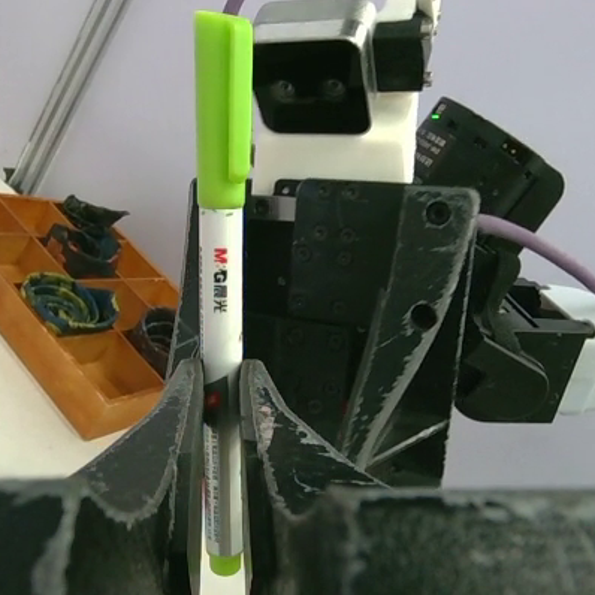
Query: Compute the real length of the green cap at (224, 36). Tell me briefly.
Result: 0.039 m.
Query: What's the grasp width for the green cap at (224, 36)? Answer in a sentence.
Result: It's about 0.012 m across.
